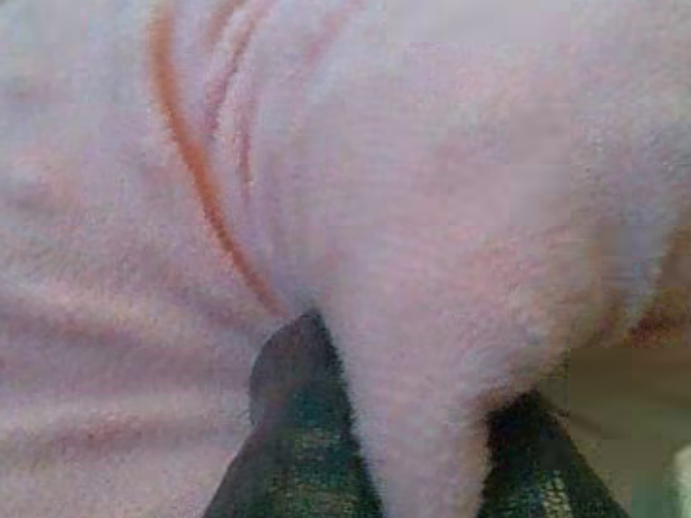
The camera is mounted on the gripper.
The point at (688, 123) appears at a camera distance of 73 millimeters.
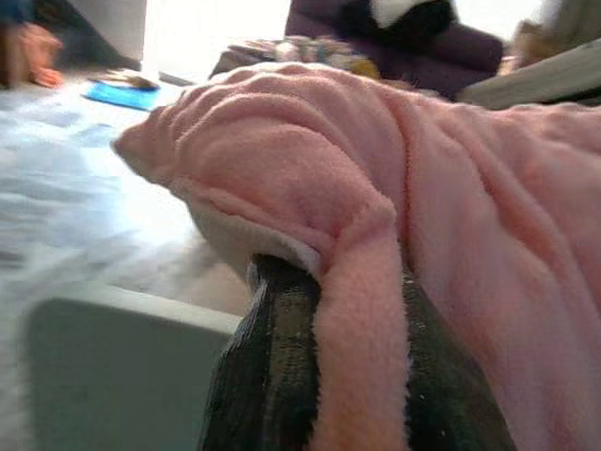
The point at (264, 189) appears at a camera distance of 81 millimeters.
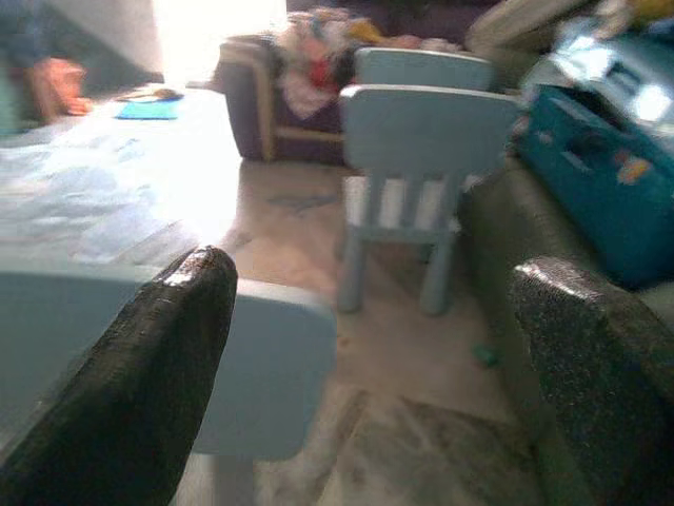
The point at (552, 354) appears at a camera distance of 85 millimeters.
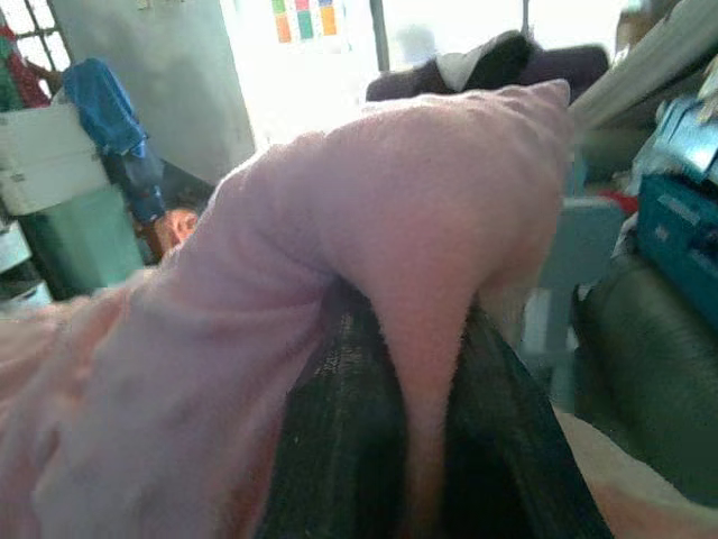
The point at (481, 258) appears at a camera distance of 71 millimeters.
